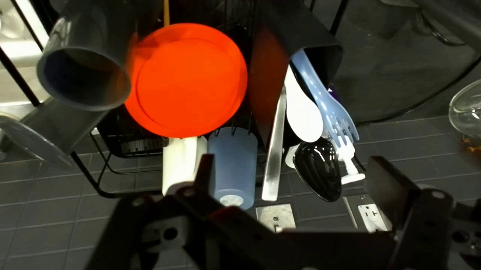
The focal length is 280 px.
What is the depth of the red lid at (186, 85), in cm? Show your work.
True size ~ 15.1 cm
Edge pixels: (178, 137), (197, 24)
Size in the image = sqrt((197 - 178)**2 + (137 - 24)**2) = 115 px
Distance from the camera = focal length * true size / size in the image = 280 * 15.1 / 115 = 36.8 cm
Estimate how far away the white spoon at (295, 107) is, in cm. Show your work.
True size ~ 2.8 cm
Edge pixels: (286, 113), (309, 99)
Size in the image = sqrt((309 - 286)**2 + (113 - 99)**2) = 27 px
Distance from the camera = focal length * true size / size in the image = 280 * 2.8 / 27 = 29.0 cm
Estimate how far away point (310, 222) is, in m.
0.47
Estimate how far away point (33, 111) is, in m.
0.27
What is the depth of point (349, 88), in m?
0.50
